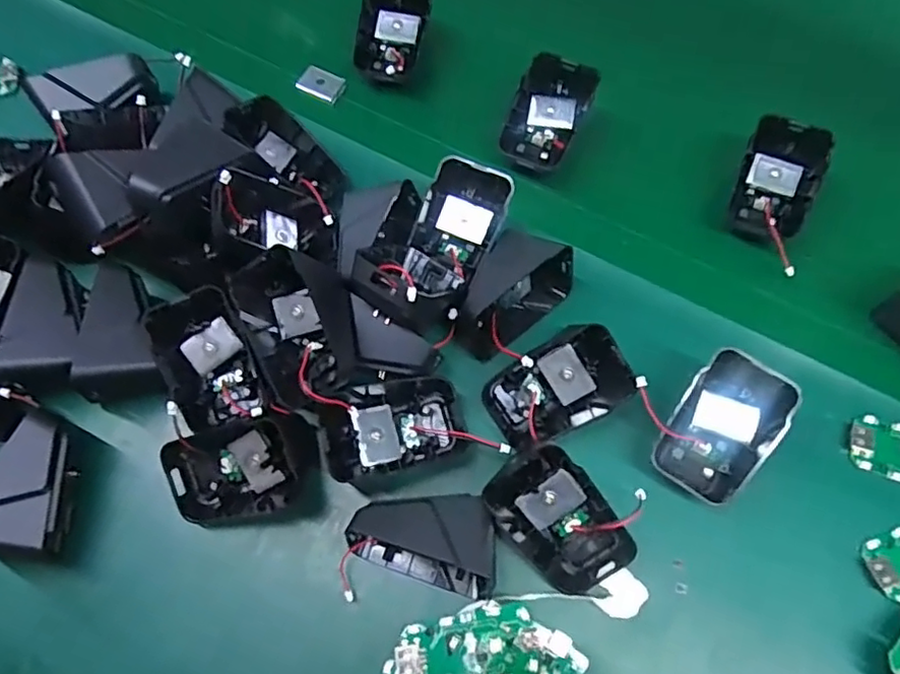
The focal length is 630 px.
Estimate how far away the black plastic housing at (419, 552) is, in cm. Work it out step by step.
Opposite edges: (345, 528), (496, 578)
Real span ≈ 7.3 cm
Span in pixels = √((496 − 345)² + (578 − 528)²) = 159 px
Depth = focal length × real span / span in pixels = 630 × 7.3 / 159 = 28.9 cm
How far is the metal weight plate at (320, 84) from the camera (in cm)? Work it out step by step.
Opposite edges: (301, 74), (342, 93)
Real span ≈ 3.1 cm
Span in pixels = √((342 − 301)² + (93 − 74)²) = 45 px
Depth = focal length × real span / span in pixels = 630 × 3.1 / 45 = 43.4 cm
